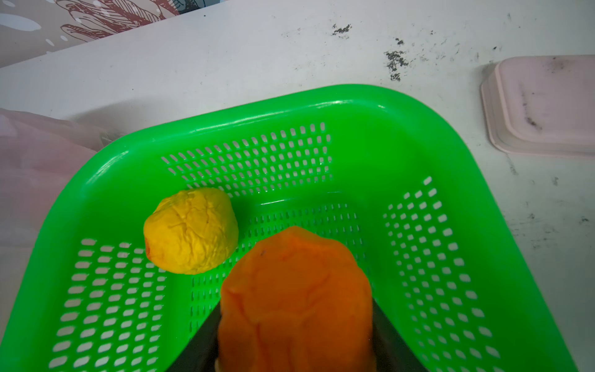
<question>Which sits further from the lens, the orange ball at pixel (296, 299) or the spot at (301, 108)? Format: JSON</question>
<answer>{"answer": "spot at (301, 108)"}</answer>
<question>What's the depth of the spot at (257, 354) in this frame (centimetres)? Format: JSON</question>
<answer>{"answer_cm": 6.0}</answer>
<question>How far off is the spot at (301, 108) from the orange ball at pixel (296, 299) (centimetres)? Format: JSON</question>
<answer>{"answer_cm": 11.0}</answer>
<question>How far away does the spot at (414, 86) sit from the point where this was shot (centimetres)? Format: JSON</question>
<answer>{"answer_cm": 24.5}</answer>
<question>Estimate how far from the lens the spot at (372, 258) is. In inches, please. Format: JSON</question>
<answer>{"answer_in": 7.4}</answer>
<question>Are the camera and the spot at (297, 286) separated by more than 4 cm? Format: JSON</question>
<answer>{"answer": true}</answer>
